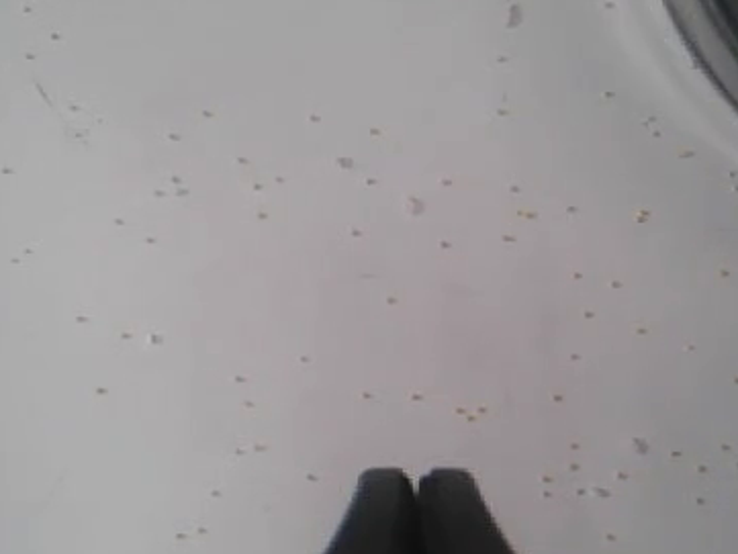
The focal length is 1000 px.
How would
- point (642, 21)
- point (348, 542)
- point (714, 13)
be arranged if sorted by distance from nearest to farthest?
point (348, 542)
point (714, 13)
point (642, 21)

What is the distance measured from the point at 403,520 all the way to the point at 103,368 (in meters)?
0.20

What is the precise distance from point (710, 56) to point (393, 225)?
0.324ft

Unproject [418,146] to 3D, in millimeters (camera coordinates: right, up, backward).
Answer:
(14, 37, -283)

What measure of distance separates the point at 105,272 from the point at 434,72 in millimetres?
108

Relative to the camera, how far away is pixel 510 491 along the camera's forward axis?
284 millimetres

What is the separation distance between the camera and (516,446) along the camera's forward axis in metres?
0.28

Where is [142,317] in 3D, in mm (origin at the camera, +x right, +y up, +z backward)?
(-64, -12, -286)

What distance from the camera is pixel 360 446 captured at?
0.28 metres

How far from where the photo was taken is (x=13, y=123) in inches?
11.28

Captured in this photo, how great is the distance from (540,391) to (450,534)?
0.623 feet

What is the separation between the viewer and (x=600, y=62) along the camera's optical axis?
0.919 ft

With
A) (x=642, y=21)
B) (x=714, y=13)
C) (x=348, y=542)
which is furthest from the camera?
(x=642, y=21)

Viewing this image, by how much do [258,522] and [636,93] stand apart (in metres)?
0.16

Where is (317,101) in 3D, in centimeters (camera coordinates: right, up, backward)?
(-1.4, 4.9, -28.3)

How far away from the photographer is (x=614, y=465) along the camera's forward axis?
282mm

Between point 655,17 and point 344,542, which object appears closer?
point 344,542

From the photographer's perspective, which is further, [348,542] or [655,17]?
[655,17]

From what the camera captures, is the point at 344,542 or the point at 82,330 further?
the point at 82,330

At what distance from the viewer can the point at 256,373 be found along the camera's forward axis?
285mm

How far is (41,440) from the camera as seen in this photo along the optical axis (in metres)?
0.29

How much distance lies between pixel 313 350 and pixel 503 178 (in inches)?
2.85

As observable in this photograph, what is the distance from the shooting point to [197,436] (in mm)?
286
